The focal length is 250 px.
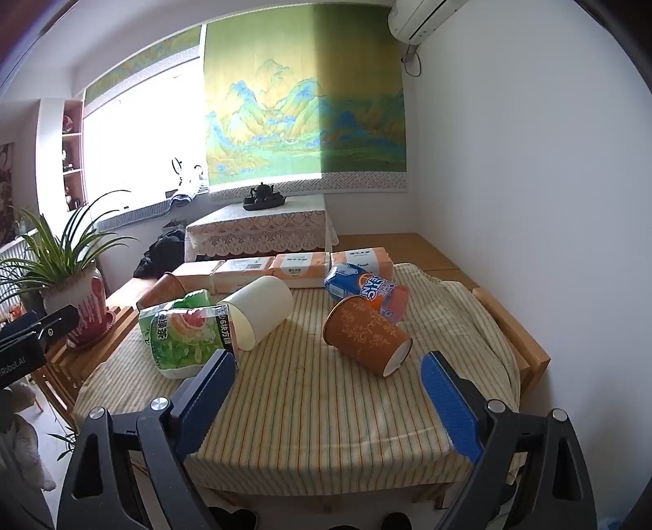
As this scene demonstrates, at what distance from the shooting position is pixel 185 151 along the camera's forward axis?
1.990 meters

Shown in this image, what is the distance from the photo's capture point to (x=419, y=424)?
0.202 m

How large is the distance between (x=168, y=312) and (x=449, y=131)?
1481 mm

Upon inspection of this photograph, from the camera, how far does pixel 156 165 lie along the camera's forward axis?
201.3cm

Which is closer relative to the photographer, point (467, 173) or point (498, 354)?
point (498, 354)

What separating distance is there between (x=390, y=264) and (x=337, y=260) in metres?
0.099

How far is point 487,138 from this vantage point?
0.792m

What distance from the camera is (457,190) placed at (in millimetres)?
1148

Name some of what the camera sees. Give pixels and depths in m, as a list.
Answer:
- striped cloth [310, 408]: 0.233 m

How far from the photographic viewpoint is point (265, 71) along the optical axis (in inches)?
50.07

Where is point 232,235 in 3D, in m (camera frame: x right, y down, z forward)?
(-0.451, -0.220, 1.125)

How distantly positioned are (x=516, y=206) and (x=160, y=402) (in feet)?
3.488

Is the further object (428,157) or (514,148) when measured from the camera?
(428,157)

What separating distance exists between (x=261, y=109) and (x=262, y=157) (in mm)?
368

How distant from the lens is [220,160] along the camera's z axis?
5.126 feet

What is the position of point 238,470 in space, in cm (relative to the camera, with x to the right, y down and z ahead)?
(-8.2, 17.4, 17.3)

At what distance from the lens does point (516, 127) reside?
1.942ft

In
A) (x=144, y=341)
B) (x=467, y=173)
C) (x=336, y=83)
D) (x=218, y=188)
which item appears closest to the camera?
(x=144, y=341)
